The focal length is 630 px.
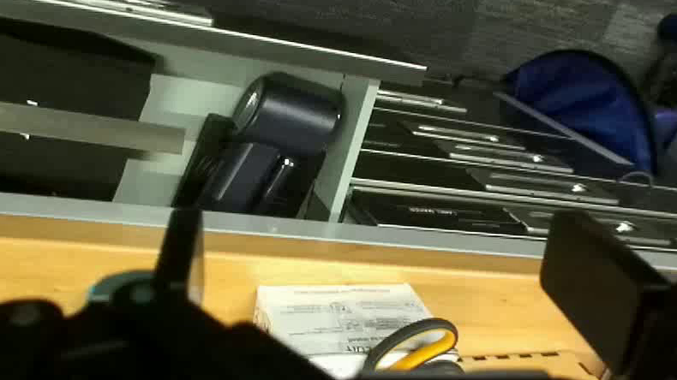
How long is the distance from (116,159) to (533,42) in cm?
119.8

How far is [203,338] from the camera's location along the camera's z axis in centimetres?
9.2

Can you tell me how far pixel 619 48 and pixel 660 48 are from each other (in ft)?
0.38

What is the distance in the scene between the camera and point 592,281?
0.479ft

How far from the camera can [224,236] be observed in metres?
0.51

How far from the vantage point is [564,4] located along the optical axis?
151.2cm

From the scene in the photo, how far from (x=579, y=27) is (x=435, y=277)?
1.18m

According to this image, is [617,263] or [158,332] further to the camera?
[617,263]

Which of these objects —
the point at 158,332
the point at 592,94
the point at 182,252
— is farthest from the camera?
the point at 592,94

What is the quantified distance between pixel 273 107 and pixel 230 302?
0.23 meters

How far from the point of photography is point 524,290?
61.0cm

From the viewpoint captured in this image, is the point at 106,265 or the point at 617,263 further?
the point at 106,265

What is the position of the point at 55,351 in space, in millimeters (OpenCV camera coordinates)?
(-45, 26, 96)

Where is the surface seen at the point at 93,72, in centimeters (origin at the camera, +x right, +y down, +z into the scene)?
(-22.7, -11.0, 56.5)

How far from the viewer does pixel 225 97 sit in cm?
64.8

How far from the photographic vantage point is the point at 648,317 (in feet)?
0.40

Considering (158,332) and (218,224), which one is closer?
(158,332)

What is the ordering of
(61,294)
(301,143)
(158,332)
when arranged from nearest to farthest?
(158,332), (61,294), (301,143)

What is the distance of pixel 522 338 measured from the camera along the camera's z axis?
0.64 metres

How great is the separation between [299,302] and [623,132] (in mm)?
876

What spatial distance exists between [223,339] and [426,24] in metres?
1.40

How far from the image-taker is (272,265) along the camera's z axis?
0.50 m

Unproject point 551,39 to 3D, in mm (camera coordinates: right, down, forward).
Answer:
(486, -347, 1537)
